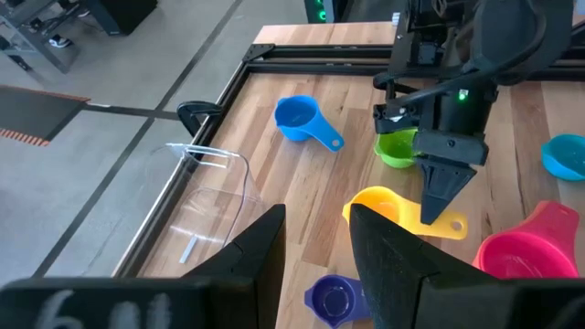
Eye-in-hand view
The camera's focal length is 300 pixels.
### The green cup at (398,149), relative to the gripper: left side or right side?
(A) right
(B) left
A

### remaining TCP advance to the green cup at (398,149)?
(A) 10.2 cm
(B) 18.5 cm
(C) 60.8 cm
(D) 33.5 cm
D

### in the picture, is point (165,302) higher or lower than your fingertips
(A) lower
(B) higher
A

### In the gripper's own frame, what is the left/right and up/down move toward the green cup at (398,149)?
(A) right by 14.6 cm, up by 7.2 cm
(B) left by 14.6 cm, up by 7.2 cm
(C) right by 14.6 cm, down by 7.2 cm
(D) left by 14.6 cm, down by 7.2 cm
C

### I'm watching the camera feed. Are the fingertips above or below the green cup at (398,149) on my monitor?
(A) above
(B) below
B

